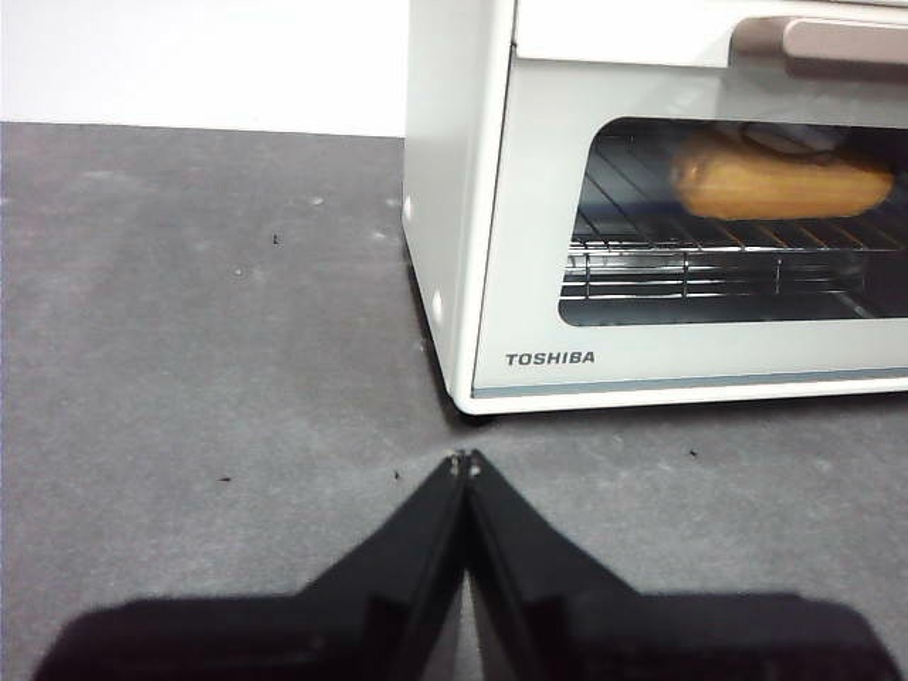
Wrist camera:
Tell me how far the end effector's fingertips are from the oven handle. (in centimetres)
17.2

